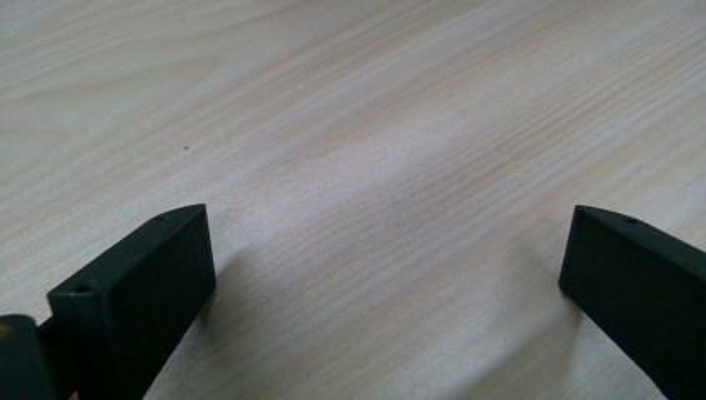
Range to the spot at pixel x=40, y=59, in centimeters? Format: JSON
Answer:
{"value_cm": 17.1}
Range to the spot at pixel x=623, y=257, in centimeters? Format: JSON
Answer:
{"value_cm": 7.3}
Range to the spot at pixel x=183, y=242, in centimeters? Format: JSON
Answer:
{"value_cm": 8.0}
